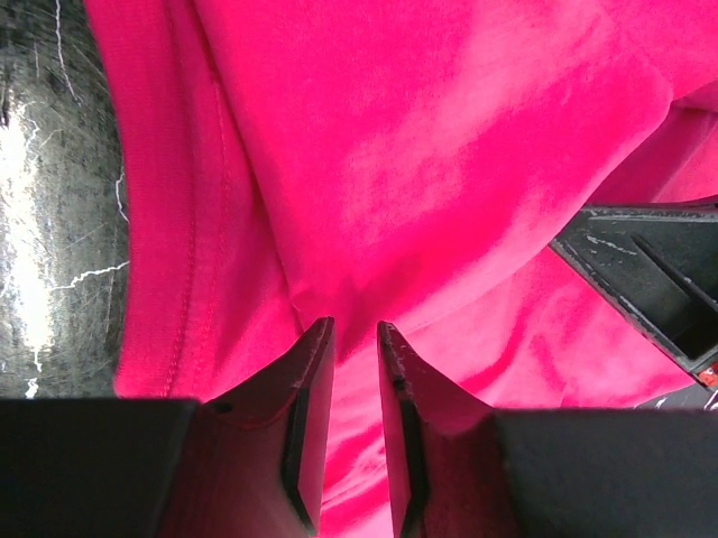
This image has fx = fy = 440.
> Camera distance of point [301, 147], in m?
0.134 meters
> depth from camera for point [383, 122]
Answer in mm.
142 millimeters
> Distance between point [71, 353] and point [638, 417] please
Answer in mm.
158 millimeters
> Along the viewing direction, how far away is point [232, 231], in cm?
14.3 centimeters
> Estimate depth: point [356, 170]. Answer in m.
0.146 meters
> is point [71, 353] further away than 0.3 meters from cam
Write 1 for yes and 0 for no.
0
